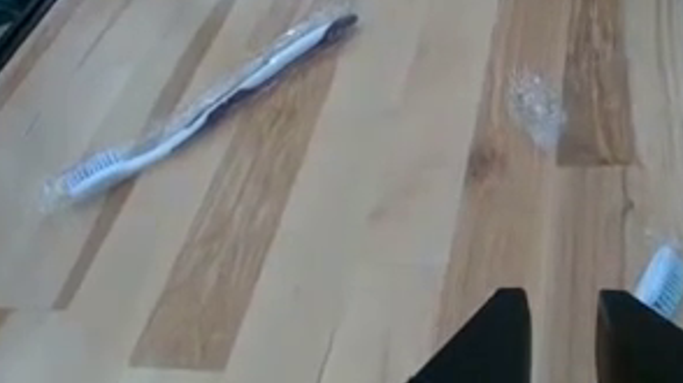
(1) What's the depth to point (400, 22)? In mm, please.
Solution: 455
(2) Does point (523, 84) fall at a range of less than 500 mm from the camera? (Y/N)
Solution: Y
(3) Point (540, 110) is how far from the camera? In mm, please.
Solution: 375
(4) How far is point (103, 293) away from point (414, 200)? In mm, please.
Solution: 151
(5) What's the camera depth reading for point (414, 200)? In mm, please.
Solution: 360
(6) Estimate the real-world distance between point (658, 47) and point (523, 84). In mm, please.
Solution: 76
